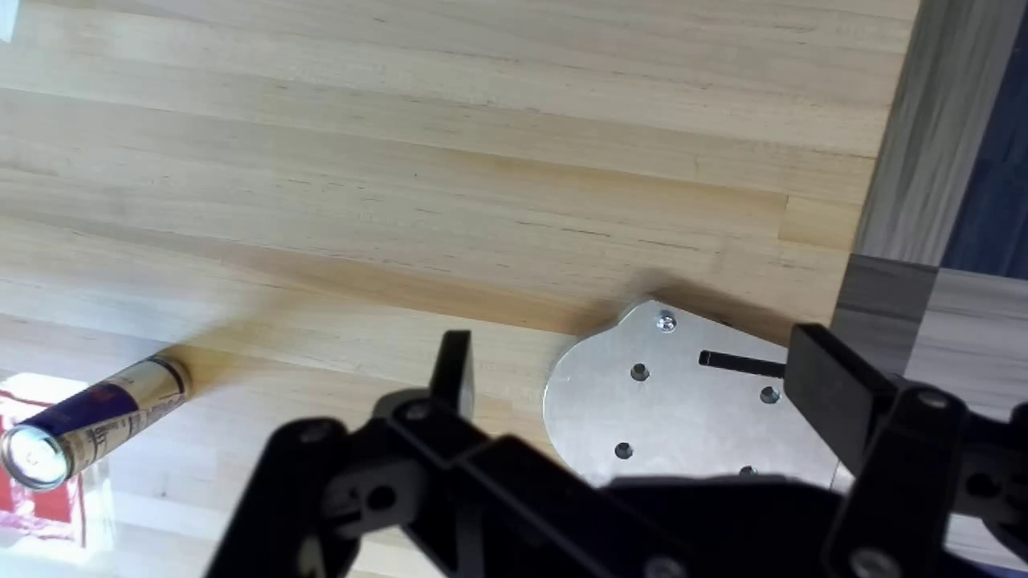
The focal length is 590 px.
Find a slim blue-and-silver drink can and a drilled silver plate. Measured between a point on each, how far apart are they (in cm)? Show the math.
Slim blue-and-silver drink can: at (104, 421), depth ≈ 44.1 cm
Drilled silver plate: at (691, 417), depth ≈ 46.5 cm
Offset in the image plane ≈ 44.9 cm
Depth offset = 46.5 - 44.1 = 2.4 cm
Distance = sqrt(offset in the image plane^2 + depth offset^2) = sqrt(44.9^2 + 2.4^2) = 45.0 cm
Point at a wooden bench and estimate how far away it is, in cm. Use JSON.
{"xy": [401, 160], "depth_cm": 46.3}
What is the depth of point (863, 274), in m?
1.132
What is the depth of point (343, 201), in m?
0.477
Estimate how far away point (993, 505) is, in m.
0.107
